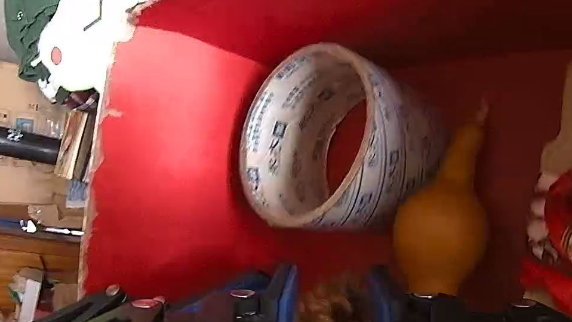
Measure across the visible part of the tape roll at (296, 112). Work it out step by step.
Physical span ≈ 7.8 cm
Edge pixels: (275, 226), (388, 75)
Span in the image = √((388 − 275)² + (226 − 75)²) = 189 px
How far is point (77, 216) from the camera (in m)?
1.058
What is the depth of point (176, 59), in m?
0.211
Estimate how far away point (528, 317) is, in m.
0.080
